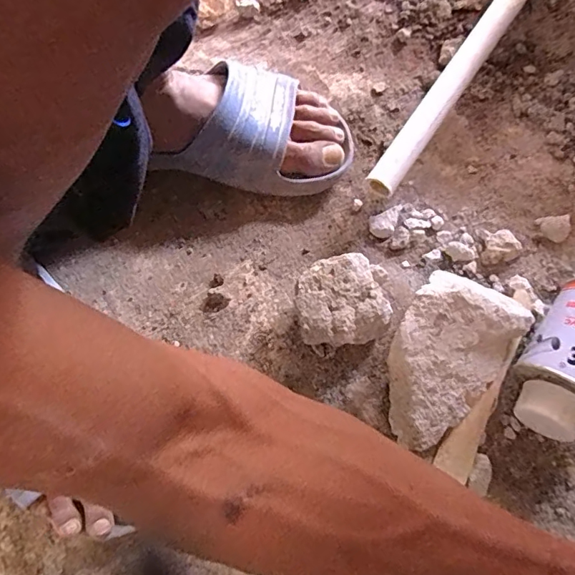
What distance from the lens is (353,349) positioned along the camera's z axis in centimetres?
39.5

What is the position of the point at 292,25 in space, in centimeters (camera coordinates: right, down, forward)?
(0.5, -28.9, 52.6)

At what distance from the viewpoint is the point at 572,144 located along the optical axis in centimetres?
45.2

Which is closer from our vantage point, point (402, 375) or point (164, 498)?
point (164, 498)

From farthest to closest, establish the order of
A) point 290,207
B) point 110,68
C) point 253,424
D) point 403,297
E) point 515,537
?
point 290,207 → point 403,297 → point 515,537 → point 253,424 → point 110,68

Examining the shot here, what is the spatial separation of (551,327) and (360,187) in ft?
0.69

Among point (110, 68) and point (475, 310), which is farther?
point (475, 310)

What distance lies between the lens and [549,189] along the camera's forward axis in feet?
1.44

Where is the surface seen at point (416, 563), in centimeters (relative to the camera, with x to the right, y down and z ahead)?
(5.6, 11.9, 20.6)

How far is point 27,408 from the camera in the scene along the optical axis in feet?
0.42

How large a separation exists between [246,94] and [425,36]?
227 millimetres

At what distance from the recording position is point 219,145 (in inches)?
15.95

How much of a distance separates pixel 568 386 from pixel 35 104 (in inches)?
13.14

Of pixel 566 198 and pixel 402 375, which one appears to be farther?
pixel 566 198

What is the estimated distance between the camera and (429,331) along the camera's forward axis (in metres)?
0.34

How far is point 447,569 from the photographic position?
8.39 inches

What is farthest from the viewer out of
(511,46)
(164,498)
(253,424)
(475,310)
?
(511,46)

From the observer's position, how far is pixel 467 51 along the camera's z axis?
0.43m

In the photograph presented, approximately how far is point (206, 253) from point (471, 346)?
0.24 m

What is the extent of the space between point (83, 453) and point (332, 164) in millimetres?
351

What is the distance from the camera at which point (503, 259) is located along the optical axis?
40.5cm

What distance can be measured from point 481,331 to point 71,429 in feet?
0.94

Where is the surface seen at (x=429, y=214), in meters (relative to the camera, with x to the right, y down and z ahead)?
(0.129, -0.066, 0.434)
